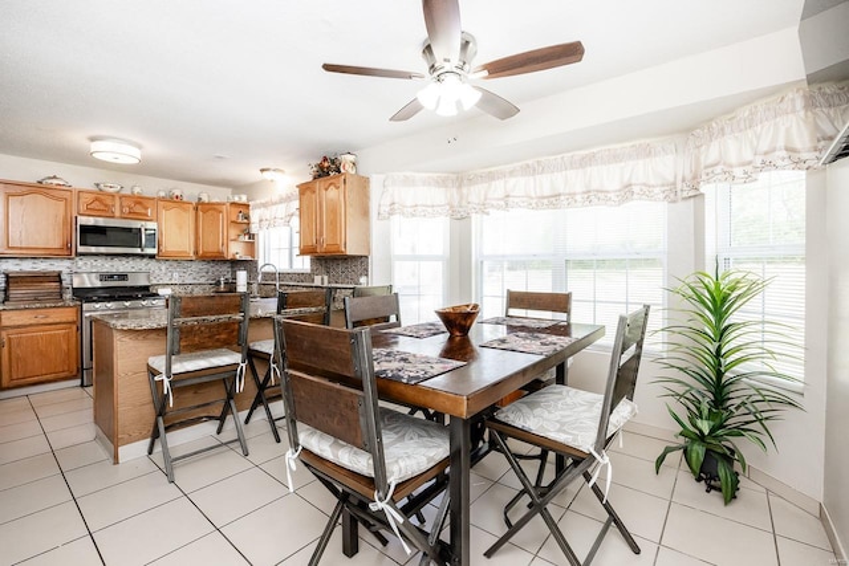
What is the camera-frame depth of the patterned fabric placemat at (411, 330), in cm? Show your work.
Edge pixels: (386, 332), (441, 323)
Actual size parallel to the image plane ≈ 31.2 cm
Apparent size = √((441 - 386)² + (332 - 323)²) = 56 px
Focal length ≈ 380 px
Depth = focal length · actual size / apparent size = 380 · 31.2 / 56 = 211.7 cm
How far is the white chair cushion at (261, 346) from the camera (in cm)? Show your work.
Edge pixels: (248, 348), (274, 345)
Actual size parallel to the image plane ≈ 19.4 cm
Apparent size = √((274 - 248)² + (348 - 345)²) = 26 px
Depth = focal length · actual size / apparent size = 380 · 19.4 / 26 = 283.5 cm
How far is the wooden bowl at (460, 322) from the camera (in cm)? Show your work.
Edge pixels: (435, 312), (479, 312)
Actual size parallel to the image plane ≈ 22.7 cm
Apparent size = 479 - 435 = 44 px
Depth = focal length · actual size / apparent size = 380 · 22.7 / 44 = 196.0 cm
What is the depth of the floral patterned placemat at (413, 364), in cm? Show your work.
Edge pixels: (373, 350), (464, 365)
Actual size parallel to the image plane ≈ 34.6 cm
Apparent size = √((464 - 373)² + (365 - 350)²) = 92 px
Depth = focal length · actual size / apparent size = 380 · 34.6 / 92 = 142.9 cm
